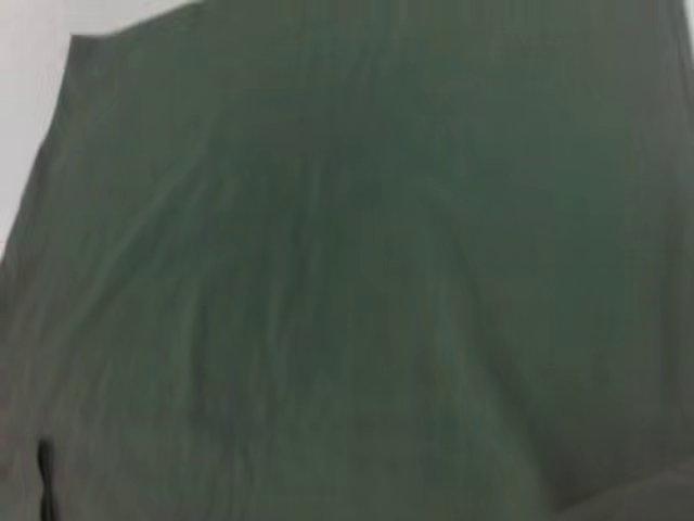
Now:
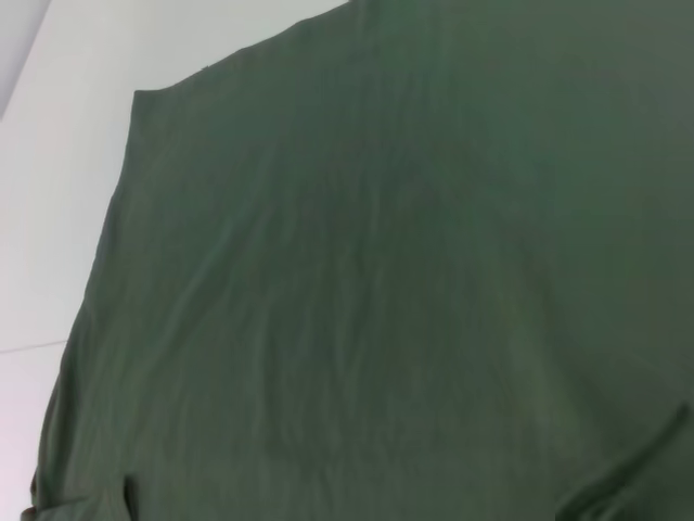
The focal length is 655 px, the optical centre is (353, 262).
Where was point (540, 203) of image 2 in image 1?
[477, 199]
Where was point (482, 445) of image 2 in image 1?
[401, 430]
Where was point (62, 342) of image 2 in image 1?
out of view
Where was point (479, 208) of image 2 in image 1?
[419, 198]
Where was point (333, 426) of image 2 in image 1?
[258, 402]
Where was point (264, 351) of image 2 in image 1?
[192, 321]
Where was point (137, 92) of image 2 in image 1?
[74, 37]
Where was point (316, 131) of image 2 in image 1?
[262, 101]
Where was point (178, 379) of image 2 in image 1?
[101, 343]
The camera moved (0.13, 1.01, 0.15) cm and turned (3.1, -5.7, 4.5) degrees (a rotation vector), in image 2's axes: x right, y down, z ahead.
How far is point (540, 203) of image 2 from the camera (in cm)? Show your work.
Match in image 1: (477, 199)
Lens distortion: small
With the camera's turn undone = (477, 199) rotated by (-3.1, 5.7, -4.5) degrees = (541, 221)
Parallax in y = 221 - 203 = 18 px
Pixels from centre = 221 - 262 = -41 px
Depth = (focal length * move down - pixels from centre * move ahead) / parallax = (655 * 1.01 - (-41) * 0.15) / 18 = (661.55 - (-6.15)) / 18 = 667.7 / 18 = 37.1 cm
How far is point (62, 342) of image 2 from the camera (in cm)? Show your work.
Match in image 1: out of view, so can't triangulate
Depth ≈ 57.3 cm
